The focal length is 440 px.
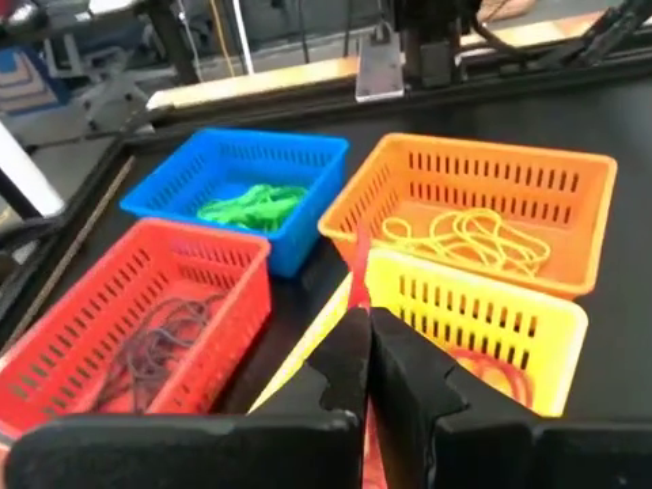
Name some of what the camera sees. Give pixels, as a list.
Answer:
- red rubber band (359, 266)

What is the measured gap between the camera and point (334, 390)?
0.06 m

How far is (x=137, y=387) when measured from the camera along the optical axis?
28.0 centimetres

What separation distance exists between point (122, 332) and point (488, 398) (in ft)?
0.98

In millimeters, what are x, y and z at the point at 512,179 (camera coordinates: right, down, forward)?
(129, -44, 301)

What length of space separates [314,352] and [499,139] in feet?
1.21

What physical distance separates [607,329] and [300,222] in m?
0.19

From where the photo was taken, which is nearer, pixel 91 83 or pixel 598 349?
pixel 598 349

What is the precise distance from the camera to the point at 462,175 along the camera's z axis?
1.045ft

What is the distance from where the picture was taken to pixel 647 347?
0.23m

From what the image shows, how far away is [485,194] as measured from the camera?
317 millimetres

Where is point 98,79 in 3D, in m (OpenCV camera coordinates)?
(-1.484, -1.078, 2.876)

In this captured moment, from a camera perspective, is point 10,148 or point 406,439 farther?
point 10,148

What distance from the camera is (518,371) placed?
0.23 m

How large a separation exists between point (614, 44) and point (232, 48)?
9.275 ft

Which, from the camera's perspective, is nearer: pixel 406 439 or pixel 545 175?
pixel 406 439

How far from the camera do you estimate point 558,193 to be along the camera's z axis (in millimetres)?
288

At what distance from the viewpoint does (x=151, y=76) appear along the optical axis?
112.22 inches
